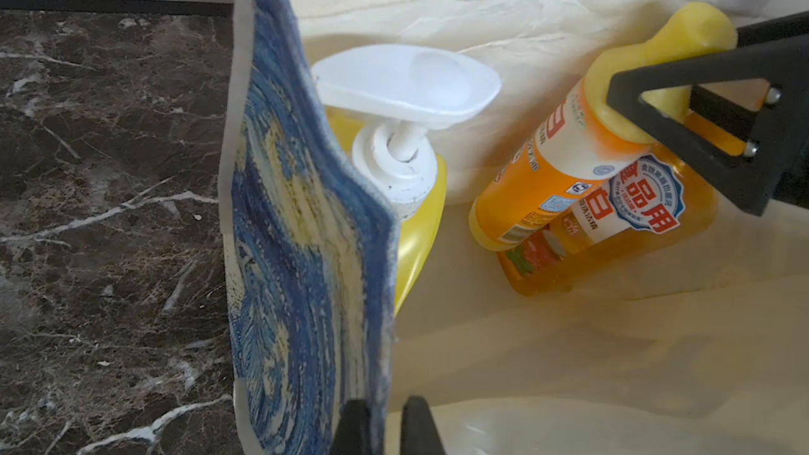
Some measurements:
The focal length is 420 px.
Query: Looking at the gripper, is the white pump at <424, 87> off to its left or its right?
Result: right
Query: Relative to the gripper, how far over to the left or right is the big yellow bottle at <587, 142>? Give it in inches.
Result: right 4 inches
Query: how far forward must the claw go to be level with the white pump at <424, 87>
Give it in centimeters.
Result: 6 centimeters
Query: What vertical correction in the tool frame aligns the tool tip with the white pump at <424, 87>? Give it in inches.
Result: up 2 inches
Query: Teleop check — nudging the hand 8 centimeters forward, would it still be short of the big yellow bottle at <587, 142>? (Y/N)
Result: Y
